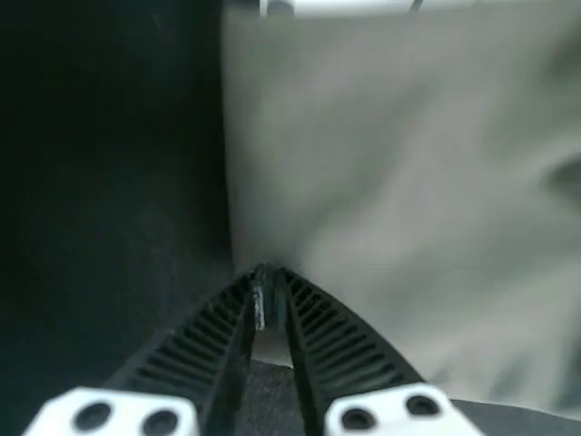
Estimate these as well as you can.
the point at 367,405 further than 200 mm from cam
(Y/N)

N.

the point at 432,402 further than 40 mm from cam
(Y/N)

Y.

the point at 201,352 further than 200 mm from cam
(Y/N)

N.

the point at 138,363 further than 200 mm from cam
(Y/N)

N.

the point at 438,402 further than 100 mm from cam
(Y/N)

N.

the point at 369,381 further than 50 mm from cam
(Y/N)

Y.

